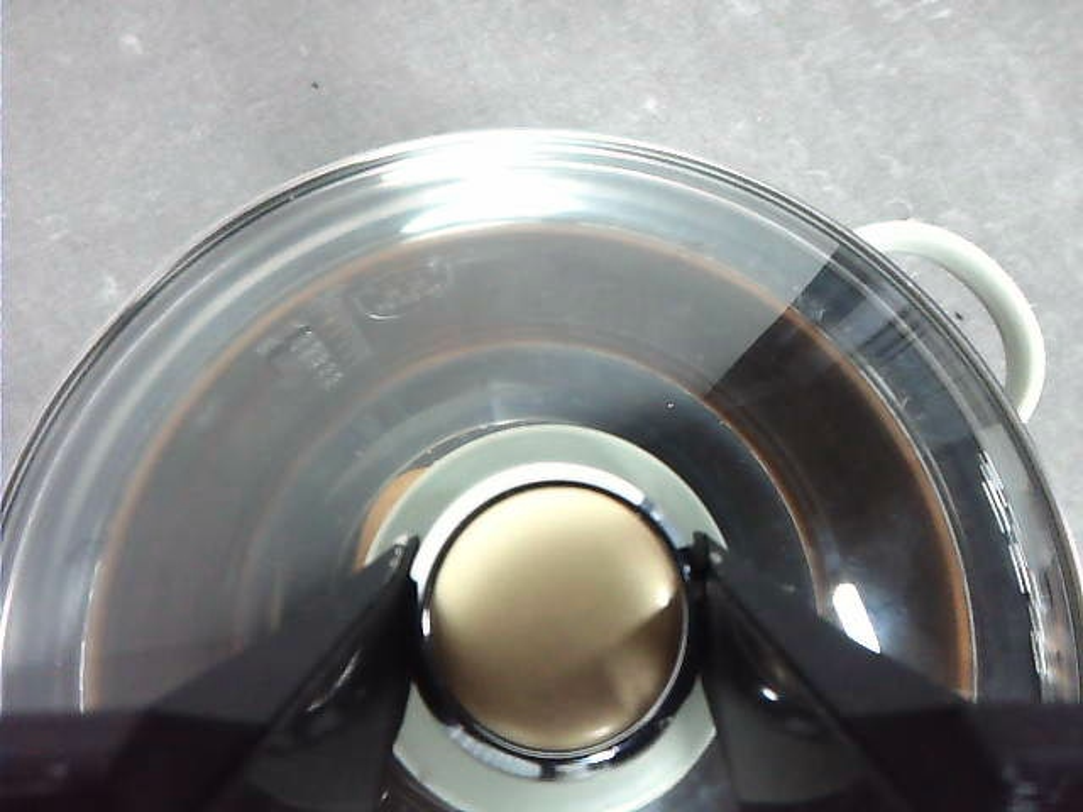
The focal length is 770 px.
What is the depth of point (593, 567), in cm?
10.9
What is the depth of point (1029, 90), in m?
0.371
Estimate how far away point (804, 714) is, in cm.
7.8
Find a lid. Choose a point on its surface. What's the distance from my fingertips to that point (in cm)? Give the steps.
Where the fingertips would meet: at (553, 562), depth ≈ 13.3 cm
Lid: at (442, 295), depth ≈ 17.1 cm
Forward = object depth - fingertip depth = 17.1 - 13.3 = 3.8 cm
Right of the fingertips ≈ -2.5 cm
Down from the fingertips ≈ -5.2 cm
Total distance = sqrt(forward^2 + right^2 + down^2) = sqrt(3.8^2 + (-2.5)^2 + (-5.2)^2) = 6.9 cm
